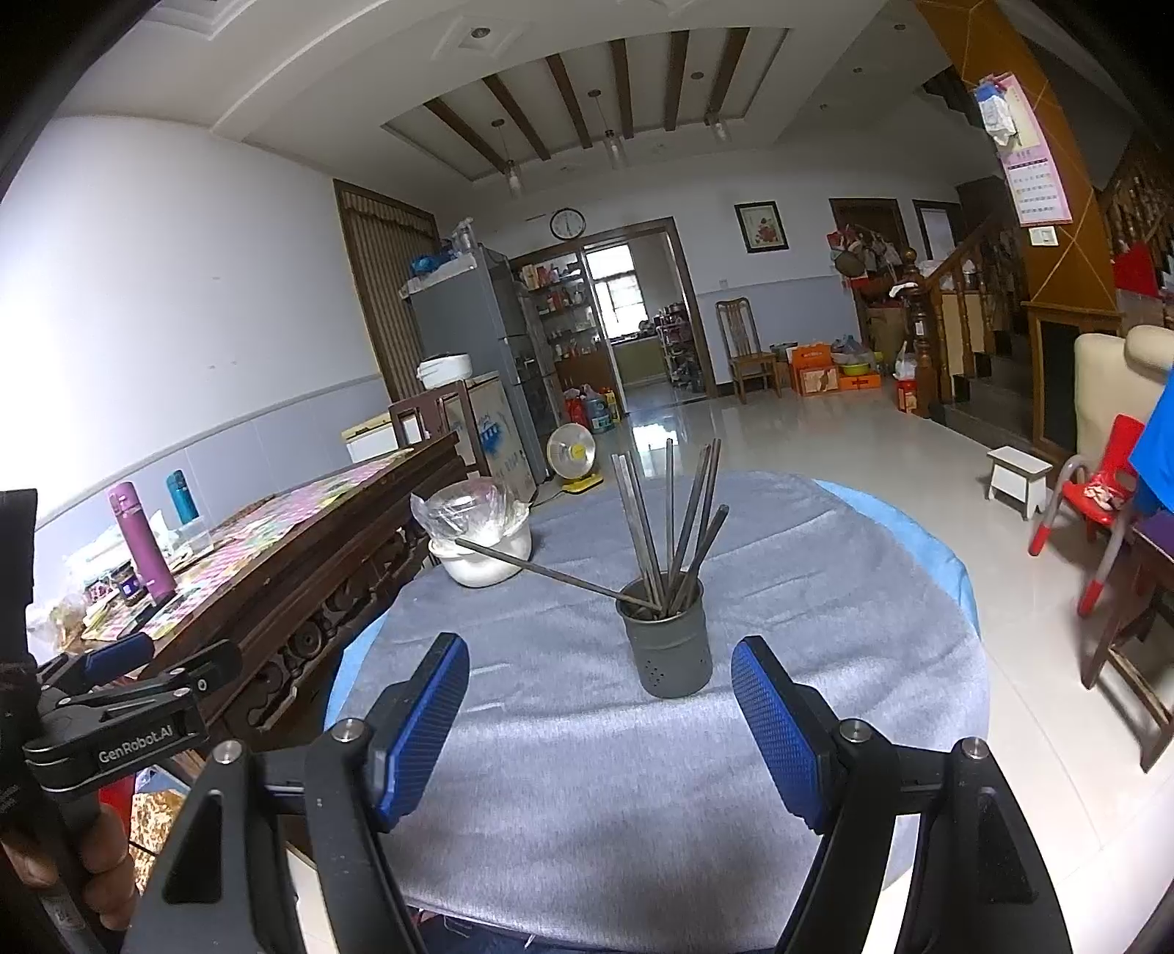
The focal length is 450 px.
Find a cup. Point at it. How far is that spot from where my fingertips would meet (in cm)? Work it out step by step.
Where the fingertips would meet: pixel (597, 642), depth ~ 12.9 cm
Cup: pixel (670, 650), depth ~ 37.9 cm
Ahead = object depth - fingertip depth = 37.9 - 12.9 = 25.0 cm
Right of the fingertips ~ 6.6 cm
Down from the fingertips ~ 7.9 cm
Distance = sqrt(ahead**2 + right**2 + down**2) = sqrt(25.0**2 + 6.6**2 + 7.9**2) = 27.0 cm
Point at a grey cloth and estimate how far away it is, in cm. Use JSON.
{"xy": [585, 809], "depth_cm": 31.0}
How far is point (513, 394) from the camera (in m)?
2.944
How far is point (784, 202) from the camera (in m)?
3.557
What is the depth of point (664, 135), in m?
2.987
